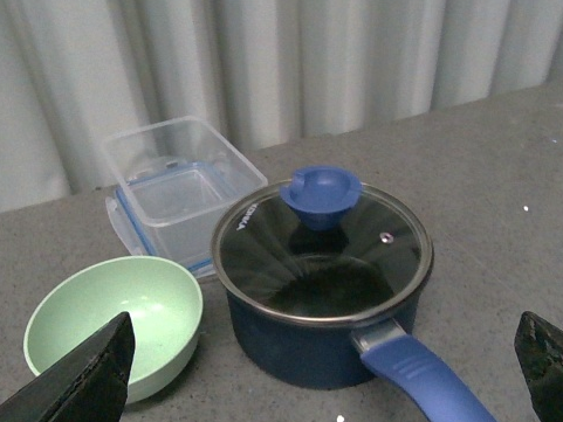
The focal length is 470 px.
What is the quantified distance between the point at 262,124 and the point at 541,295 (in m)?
0.44

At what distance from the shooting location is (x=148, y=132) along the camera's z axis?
24.20 inches

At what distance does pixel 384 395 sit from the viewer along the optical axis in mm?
353

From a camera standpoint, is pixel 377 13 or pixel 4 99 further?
pixel 377 13

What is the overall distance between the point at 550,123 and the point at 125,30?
64.1 centimetres

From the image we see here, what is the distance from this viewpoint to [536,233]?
514 millimetres

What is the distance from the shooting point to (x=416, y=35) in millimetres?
704

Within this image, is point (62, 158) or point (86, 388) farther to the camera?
point (62, 158)

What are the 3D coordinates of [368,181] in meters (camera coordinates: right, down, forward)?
(0.113, -0.038, 0.614)

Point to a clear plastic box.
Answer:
(182, 185)

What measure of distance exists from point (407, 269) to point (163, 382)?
0.19 m

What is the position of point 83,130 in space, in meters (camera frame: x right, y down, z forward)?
(-0.250, -0.102, 0.586)

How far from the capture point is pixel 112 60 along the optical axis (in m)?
0.55

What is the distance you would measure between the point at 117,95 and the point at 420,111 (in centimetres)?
48.3

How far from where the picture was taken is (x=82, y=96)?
0.56 m

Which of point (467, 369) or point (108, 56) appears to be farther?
point (108, 56)

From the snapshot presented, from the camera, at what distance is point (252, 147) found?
722 mm

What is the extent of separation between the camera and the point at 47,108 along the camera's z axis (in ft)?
1.84
